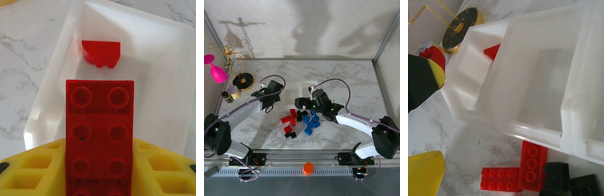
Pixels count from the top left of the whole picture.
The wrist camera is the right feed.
Prompt: How far to the left or right of where the gripper is pointing is the containers seen at x=573, y=134?
Response: right by 0.051 meters

Prompt: How far in front of the end effector tip, along its axis, is the containers seen at x=573, y=134?
Response: 0.071 meters

